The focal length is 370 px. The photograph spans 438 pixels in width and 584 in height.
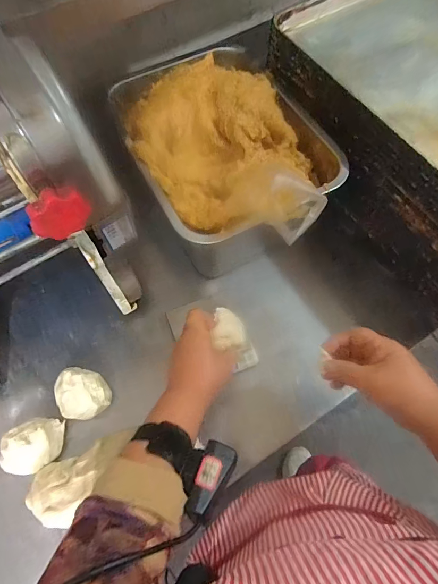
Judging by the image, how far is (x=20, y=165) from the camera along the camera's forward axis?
0.883 ft

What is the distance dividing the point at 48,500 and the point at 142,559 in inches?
7.67

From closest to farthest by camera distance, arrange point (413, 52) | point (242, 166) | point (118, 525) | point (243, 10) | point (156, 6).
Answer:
point (118, 525) → point (242, 166) → point (413, 52) → point (156, 6) → point (243, 10)

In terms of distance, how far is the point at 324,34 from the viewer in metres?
0.584

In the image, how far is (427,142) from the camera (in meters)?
0.479

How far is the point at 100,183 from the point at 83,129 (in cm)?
4.7

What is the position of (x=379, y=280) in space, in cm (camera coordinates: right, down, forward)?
(27.2, -2.0, 62.5)

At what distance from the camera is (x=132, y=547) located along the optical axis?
0.288 meters

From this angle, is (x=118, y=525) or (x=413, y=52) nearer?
(x=118, y=525)

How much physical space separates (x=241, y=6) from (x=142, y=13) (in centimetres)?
25.1

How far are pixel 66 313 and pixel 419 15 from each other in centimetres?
73.9

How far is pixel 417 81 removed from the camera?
529 millimetres

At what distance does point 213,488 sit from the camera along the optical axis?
345mm

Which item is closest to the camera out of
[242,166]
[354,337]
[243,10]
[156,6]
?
[354,337]

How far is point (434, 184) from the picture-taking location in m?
0.443

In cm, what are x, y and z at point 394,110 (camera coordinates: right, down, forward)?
(24.2, -25.1, 50.6)

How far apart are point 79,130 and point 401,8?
0.604 meters

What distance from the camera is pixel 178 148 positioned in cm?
51.8

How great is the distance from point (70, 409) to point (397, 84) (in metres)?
0.643

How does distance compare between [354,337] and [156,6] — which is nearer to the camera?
[354,337]

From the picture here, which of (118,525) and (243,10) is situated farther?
(243,10)

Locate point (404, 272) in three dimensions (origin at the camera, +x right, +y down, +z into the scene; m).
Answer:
(0.286, -0.030, 0.569)

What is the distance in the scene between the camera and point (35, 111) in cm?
26.4
